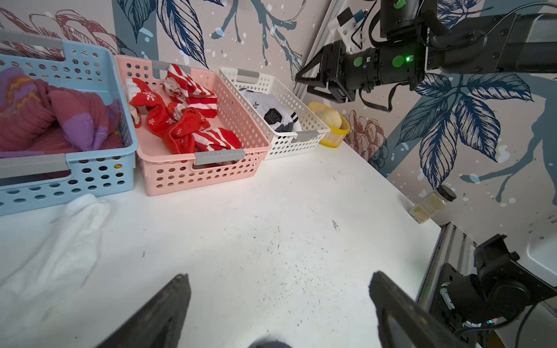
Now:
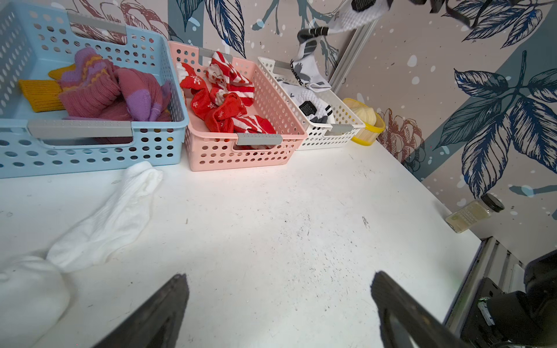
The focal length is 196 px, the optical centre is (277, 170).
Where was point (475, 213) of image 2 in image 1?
[433, 204]
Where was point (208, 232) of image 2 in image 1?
[169, 262]
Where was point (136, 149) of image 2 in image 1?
[77, 181]
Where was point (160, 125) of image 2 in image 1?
[104, 154]
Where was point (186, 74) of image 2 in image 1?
[138, 90]
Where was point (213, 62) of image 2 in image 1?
[169, 75]
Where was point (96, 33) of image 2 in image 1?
[27, 48]
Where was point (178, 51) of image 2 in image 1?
[128, 66]
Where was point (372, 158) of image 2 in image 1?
[340, 160]
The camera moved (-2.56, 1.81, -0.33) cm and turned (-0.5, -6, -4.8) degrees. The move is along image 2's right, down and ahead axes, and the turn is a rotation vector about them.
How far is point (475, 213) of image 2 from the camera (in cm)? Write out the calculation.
In image 1: (433, 204)
Lens distortion: small
Without the rotation = (433, 204) rotated by (0.5, 6, 4.8) degrees = (466, 220)
Shift in x = 466 - 475 = -9 px, too small to triangulate
Depth ≈ 46.7 cm
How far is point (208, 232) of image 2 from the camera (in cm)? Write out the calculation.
In image 1: (169, 262)
Lens distortion: small
Without the rotation = (169, 262) rotated by (0.5, 6, 4.8) degrees = (188, 247)
Shift in x = 188 - 208 = -20 px
Pixels from centre = 188 - 277 = -89 px
Depth = (focal length × move right - pixels from centre × move ahead) / shift = (196 × (-2.56) - (-89) × (-0.33)) / (-20) = (-501.76 - 29.37) / (-20) = -531.13 / (-20) = 26.6 cm
